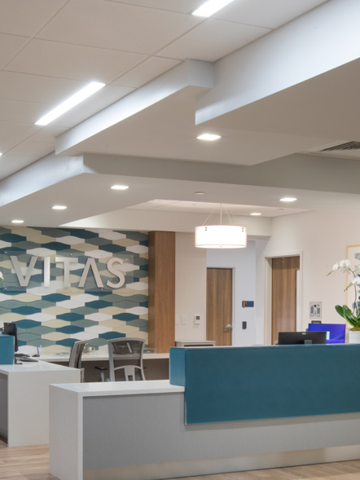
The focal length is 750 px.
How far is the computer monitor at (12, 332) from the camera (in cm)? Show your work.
Opposite edges: (13, 322), (14, 350)
Physical size ≈ 33.0 cm
Apparent size = √((14 − 13)² + (350 − 322)²) = 28 px
Depth = focal length × physical size ÷ apparent size = 750 × 33.0 ÷ 28 = 883.9 cm
